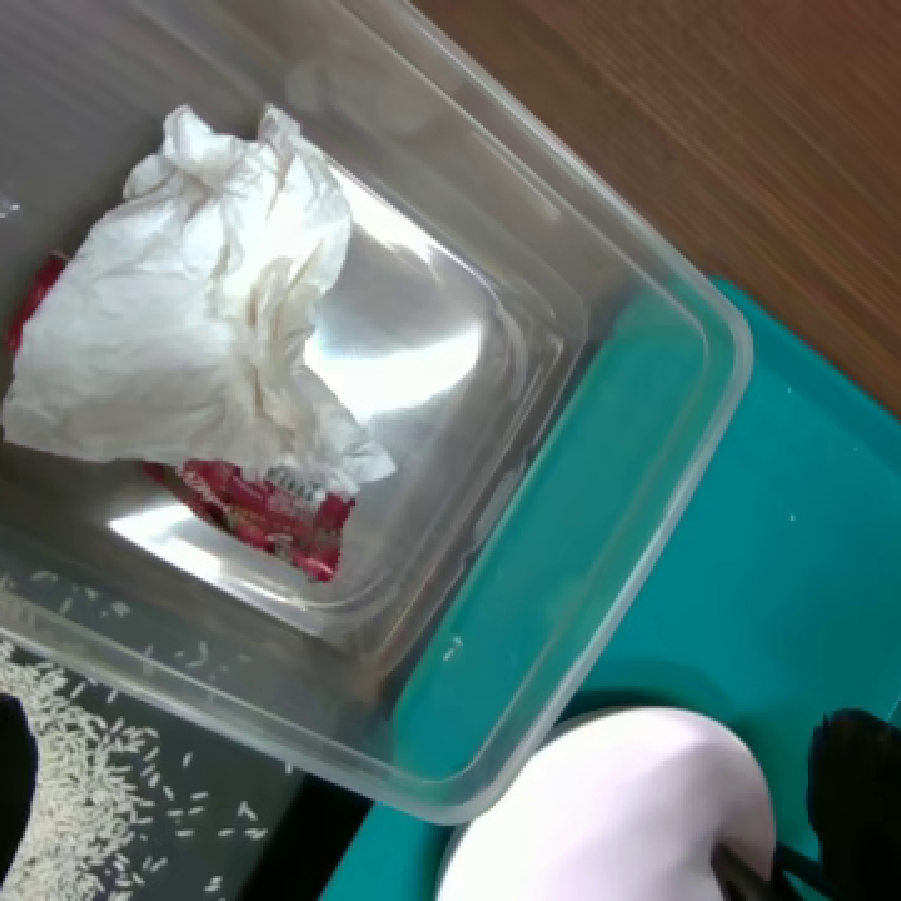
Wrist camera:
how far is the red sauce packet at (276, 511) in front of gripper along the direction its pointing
16.7 cm.
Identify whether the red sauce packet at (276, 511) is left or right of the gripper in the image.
Left.
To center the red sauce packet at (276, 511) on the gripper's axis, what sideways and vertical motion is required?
Left: 5.1 cm, down: 6.7 cm.
